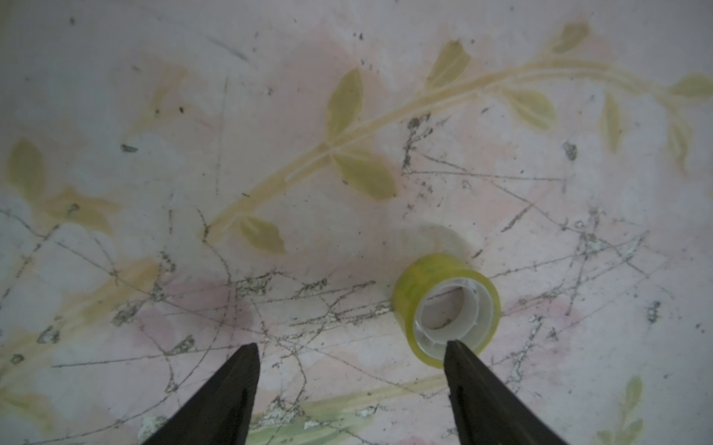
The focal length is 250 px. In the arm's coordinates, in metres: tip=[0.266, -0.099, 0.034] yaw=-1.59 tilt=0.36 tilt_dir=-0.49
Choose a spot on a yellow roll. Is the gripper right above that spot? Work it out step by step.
Yellow roll: at (439, 272)
Where the gripper would land: (344, 325)
Offset right in the picture: about 0.036 m
Offset up in the picture: about 0.027 m
Picture right, in the arm's axes = (cos(yaw), sin(yaw)) = (cos(-1.59), sin(-1.59)) = (-0.019, -1.000)
Picture up, in the arm's axes = (-sin(yaw), cos(yaw)) = (1.000, -0.019)
Move = offset right * picture right + offset up * picture up = 0.036 * (-0.019, -1.000) + 0.027 * (1.000, -0.019) = (0.026, -0.037) m
Target = tip + move = (0.266, -0.099) + (0.026, -0.037) = (0.292, -0.136) m
Distance to move = sqrt(0.026^2 + (-0.037)^2) = 0.045 m
Lined up (within 0.02 m)? 0.045 >= 0.02, so no
